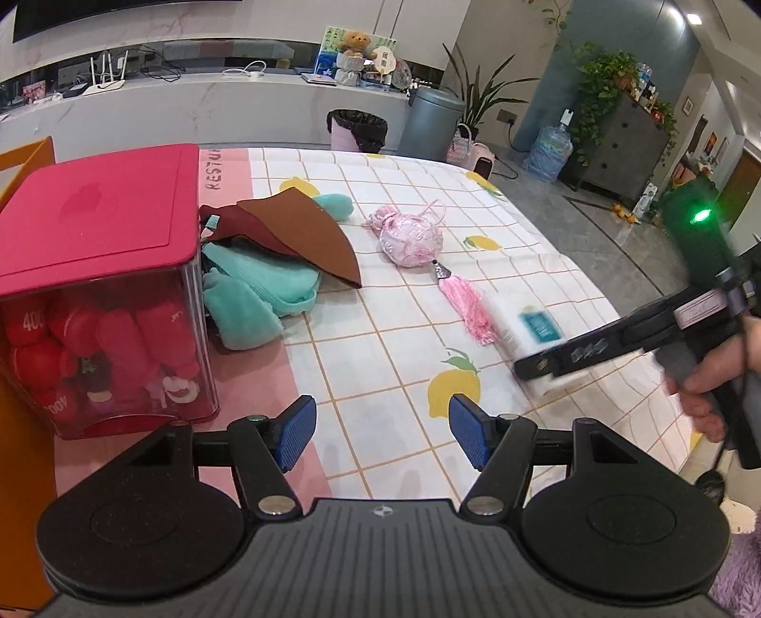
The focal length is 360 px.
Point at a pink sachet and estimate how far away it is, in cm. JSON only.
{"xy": [412, 237], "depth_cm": 30.5}
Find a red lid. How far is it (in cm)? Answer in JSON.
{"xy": [94, 214], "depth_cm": 10.9}
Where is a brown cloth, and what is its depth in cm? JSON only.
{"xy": [304, 233], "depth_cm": 26.6}
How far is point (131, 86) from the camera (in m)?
0.957
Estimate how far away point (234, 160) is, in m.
0.382
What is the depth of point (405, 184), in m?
0.457
